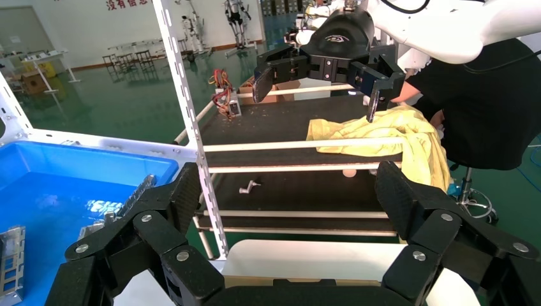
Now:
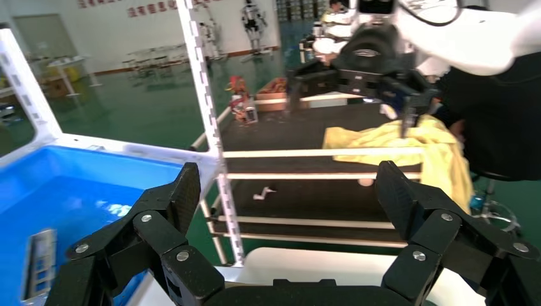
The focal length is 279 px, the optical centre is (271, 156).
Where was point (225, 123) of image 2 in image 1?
[208, 117]
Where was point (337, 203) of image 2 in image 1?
[321, 194]
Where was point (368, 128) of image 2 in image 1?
[350, 119]
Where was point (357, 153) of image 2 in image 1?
[340, 144]
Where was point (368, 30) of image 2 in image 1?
[339, 16]
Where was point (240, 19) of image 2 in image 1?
[223, 12]
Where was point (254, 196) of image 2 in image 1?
[239, 190]
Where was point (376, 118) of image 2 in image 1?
[359, 109]
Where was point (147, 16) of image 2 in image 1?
[127, 9]
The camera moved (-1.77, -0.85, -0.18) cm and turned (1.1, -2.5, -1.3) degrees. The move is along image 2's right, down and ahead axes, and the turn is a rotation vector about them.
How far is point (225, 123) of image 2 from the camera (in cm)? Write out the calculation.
In image 1: (208, 117)
Lens distortion: small
Without the rotation = (208, 117) rotated by (-1.1, 2.5, 1.3) degrees = (222, 121)
Parallax in x = 222 - 225 = -3 px, too small to triangulate
Estimated depth ≈ 175.7 cm
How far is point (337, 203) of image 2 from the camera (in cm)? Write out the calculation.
In image 1: (321, 194)
Lens distortion: small
Without the rotation = (321, 194) rotated by (-1.1, 2.5, 1.3) degrees = (333, 201)
Parallax in x = 333 - 337 = -4 px, too small to triangulate
Estimated depth ≈ 148.3 cm
